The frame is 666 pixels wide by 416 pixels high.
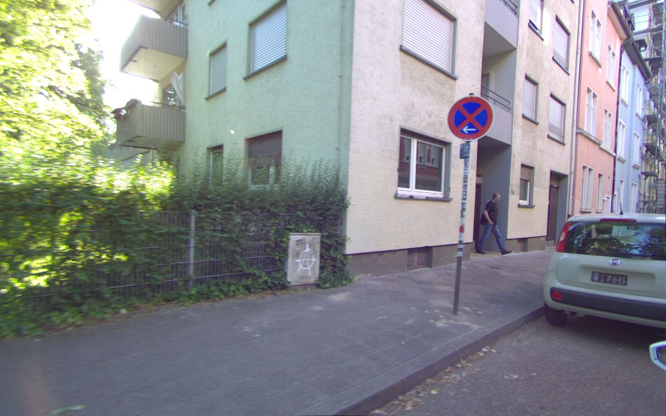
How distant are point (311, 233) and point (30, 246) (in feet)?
10.8

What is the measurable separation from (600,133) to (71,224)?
2377 cm

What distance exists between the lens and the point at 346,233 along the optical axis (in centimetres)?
588

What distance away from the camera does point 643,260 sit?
386 centimetres

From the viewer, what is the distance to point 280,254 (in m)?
5.11

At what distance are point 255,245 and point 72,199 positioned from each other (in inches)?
88.3

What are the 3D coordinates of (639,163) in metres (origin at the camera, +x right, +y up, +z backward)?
(25.32, 3.78, -28.45)

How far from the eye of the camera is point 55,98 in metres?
6.82

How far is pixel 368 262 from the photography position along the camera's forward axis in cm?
640

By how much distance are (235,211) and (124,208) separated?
1326mm

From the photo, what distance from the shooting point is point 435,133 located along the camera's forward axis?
25.0 ft

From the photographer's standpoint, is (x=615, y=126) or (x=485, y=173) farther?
(x=615, y=126)

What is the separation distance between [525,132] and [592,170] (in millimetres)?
10013

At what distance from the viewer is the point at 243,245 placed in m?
4.72

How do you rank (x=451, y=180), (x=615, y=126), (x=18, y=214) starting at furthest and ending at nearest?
(x=615, y=126)
(x=451, y=180)
(x=18, y=214)

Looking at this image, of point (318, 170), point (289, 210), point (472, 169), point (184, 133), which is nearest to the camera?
point (289, 210)

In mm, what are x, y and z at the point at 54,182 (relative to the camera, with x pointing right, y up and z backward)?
(-2876, 277, -3503)

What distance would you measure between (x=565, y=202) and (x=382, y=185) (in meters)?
12.2

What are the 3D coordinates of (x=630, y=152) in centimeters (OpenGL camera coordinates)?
(2128, 402, -2461)

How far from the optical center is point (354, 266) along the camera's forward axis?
19.9 feet

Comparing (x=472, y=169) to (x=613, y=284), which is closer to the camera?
(x=613, y=284)

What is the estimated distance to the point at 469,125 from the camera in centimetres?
456

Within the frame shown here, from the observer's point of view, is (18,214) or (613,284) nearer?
(18,214)
